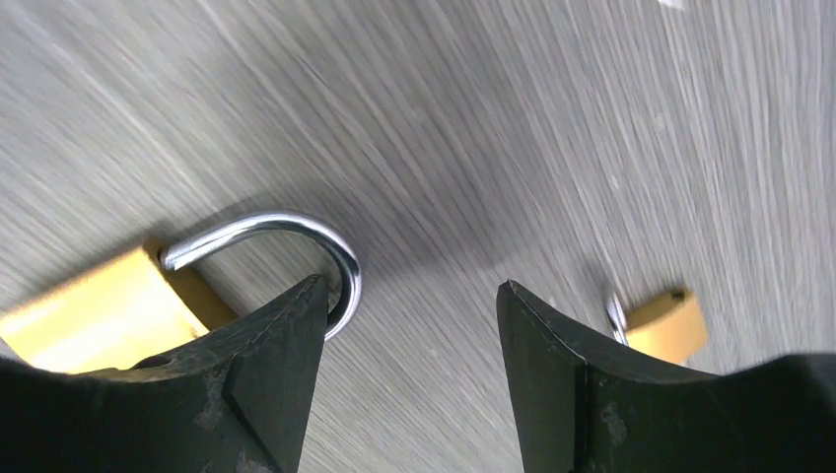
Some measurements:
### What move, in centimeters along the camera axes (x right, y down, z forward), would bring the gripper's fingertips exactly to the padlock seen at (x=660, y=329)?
(10.4, 2.2, 2.9)

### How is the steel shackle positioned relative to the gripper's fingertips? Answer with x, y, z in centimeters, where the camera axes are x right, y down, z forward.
(-6.9, -1.3, -1.7)

